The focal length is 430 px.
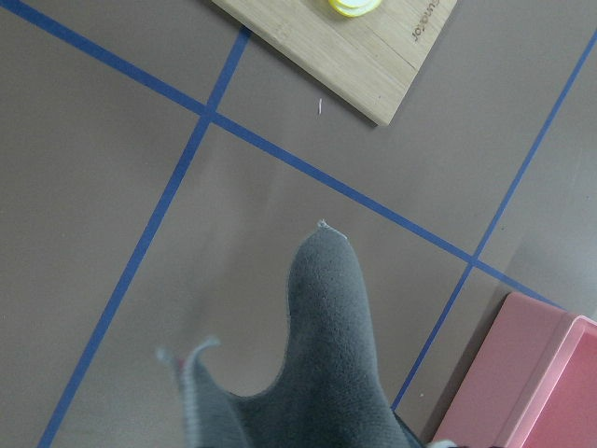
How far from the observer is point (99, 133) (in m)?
0.36

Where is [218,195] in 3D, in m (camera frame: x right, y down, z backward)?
(-0.076, -0.030, -0.413)

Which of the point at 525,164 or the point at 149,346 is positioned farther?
the point at 525,164

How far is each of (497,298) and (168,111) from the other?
1.655 ft

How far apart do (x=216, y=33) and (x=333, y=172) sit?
6.85 inches

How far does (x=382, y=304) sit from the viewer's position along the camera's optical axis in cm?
53.3

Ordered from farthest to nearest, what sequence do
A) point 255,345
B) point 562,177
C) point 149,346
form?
1. point 562,177
2. point 255,345
3. point 149,346

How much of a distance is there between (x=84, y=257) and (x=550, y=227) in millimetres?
602

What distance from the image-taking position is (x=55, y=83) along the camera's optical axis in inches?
13.23

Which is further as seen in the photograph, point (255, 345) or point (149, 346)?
point (255, 345)

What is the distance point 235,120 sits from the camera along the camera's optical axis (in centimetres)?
40.0

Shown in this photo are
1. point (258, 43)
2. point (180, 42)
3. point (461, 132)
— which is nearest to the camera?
point (180, 42)

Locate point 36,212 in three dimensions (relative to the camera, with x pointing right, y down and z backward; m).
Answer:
(-0.215, -0.012, -0.355)

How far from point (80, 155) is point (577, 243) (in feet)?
2.24

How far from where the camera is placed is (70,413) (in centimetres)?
41.0

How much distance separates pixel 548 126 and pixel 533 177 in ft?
0.22

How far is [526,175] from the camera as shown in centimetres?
57.5

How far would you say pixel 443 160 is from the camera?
511mm

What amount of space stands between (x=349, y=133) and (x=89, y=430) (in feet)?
1.29

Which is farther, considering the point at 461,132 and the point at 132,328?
the point at 461,132

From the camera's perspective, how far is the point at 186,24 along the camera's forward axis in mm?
362

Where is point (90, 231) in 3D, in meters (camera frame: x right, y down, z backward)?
(-0.180, 0.004, -0.375)

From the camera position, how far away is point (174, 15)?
35.7 cm
